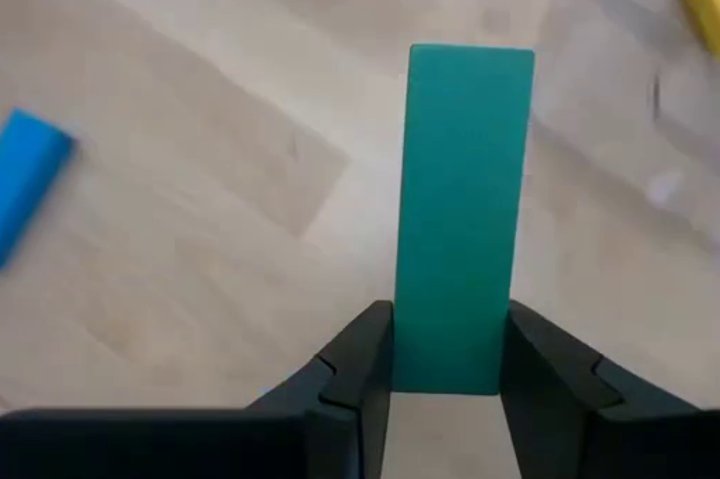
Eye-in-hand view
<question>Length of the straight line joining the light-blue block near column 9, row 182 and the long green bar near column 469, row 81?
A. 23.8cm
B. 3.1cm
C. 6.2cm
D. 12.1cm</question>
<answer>A</answer>
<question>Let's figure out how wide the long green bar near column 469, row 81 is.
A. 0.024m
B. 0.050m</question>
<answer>A</answer>
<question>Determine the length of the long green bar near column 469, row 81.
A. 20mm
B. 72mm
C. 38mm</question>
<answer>B</answer>
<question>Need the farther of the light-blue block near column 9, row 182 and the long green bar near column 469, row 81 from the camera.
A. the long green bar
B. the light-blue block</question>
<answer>B</answer>
